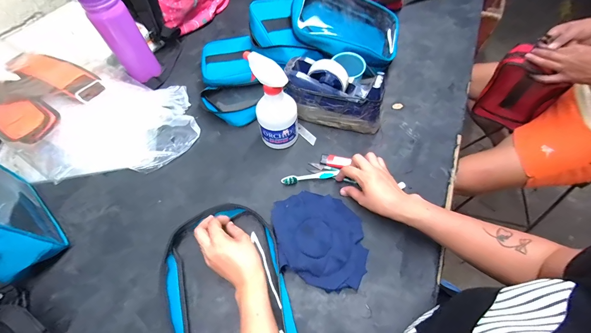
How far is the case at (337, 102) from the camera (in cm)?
54.1
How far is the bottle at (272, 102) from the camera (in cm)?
48.9
